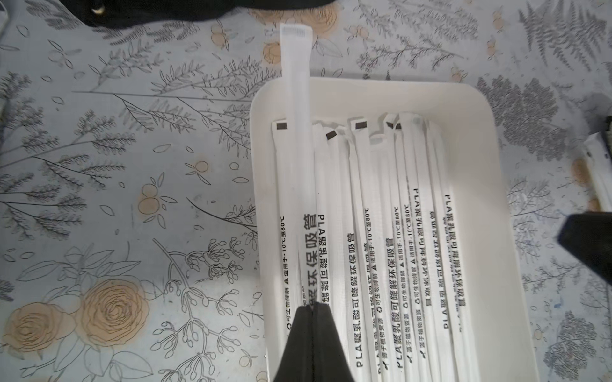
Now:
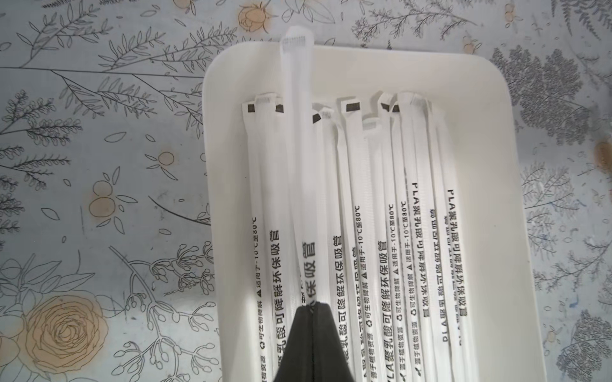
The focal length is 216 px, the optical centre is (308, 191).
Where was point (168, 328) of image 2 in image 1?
[199, 311]
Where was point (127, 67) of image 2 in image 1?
[173, 92]
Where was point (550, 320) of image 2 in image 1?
[537, 319]
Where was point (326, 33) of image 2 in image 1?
[335, 65]
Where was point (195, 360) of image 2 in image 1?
[220, 340]
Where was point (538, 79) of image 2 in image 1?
[518, 104]
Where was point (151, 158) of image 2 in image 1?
[190, 166]
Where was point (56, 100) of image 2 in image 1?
[116, 118]
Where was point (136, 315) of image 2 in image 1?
[172, 298]
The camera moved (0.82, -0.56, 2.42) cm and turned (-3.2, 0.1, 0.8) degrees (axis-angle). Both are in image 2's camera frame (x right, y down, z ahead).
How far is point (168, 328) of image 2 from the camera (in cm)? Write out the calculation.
In image 1: (199, 311)
Lens distortion: small, but non-square pixels can throw off triangulation
Estimated depth ≈ 12.5 cm
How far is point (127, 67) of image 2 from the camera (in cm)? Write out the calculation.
In image 1: (173, 92)
Lens distortion: small, but non-square pixels can throw off triangulation
Estimated depth ≈ 12.7 cm
